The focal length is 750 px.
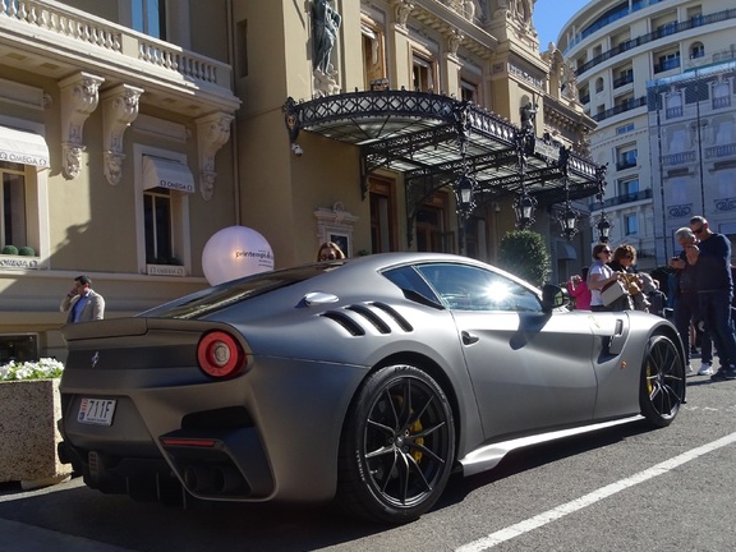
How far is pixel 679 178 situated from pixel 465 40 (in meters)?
41.0

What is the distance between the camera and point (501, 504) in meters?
3.85

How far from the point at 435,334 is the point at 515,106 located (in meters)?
21.8

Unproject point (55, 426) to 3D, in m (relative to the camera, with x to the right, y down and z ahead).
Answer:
(-2.09, 1.01, 5.01)

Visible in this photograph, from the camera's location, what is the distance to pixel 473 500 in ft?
13.1

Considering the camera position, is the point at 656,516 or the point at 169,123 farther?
the point at 169,123

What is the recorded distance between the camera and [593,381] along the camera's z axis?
4.96 m

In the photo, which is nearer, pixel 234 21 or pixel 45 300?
pixel 45 300

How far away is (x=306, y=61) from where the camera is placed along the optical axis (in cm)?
1610

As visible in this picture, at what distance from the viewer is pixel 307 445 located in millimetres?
3247

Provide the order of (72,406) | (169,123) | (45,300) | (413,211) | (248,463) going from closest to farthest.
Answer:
(248,463) < (72,406) < (45,300) < (169,123) < (413,211)

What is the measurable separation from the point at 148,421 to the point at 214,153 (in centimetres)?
1277

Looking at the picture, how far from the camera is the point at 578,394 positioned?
480cm

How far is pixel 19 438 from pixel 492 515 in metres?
3.15

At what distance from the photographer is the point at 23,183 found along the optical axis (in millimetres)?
12465

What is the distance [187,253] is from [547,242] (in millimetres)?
15541

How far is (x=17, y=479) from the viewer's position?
4.89 meters

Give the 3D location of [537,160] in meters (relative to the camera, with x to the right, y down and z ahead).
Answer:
(4.50, -3.08, 20.00)

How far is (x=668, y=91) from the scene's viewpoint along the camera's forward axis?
57489mm

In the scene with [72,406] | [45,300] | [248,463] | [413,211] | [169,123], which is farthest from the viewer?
[413,211]

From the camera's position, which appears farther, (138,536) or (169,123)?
(169,123)

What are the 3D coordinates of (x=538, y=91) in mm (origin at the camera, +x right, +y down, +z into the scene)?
(6002, -6498, 26469)

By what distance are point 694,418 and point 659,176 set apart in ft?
188
